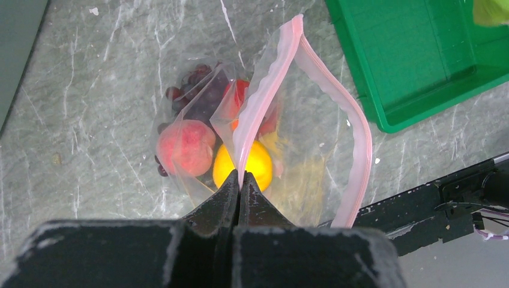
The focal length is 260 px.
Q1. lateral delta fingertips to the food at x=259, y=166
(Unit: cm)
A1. Right by 1.1 cm

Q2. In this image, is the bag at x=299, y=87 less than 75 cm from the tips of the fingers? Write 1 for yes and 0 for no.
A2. 1

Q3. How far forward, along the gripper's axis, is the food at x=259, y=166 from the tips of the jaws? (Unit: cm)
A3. 9.8 cm

